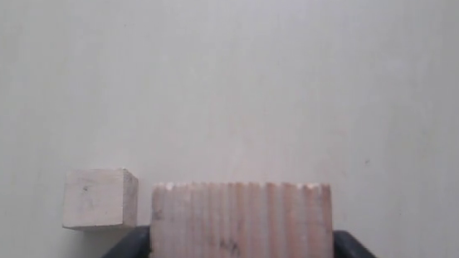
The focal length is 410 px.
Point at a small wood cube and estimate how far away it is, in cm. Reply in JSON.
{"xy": [101, 197], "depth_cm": 27.8}
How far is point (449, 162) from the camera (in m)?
0.320
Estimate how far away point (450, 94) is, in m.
0.335
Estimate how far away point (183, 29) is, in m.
0.355
